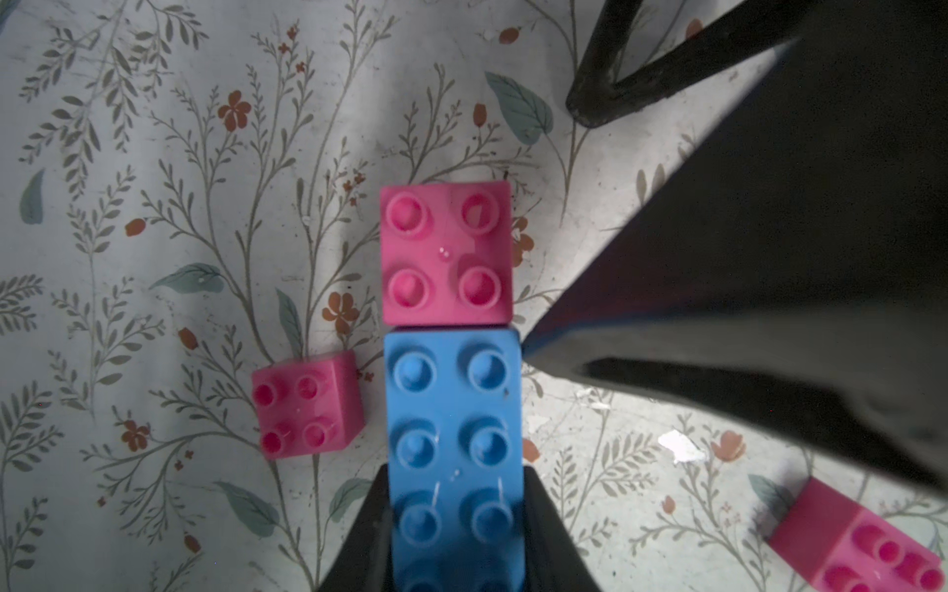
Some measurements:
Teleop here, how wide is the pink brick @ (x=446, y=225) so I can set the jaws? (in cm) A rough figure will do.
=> Best guess: 3 cm.
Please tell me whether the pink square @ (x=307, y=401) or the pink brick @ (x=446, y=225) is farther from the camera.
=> The farther one is the pink square.
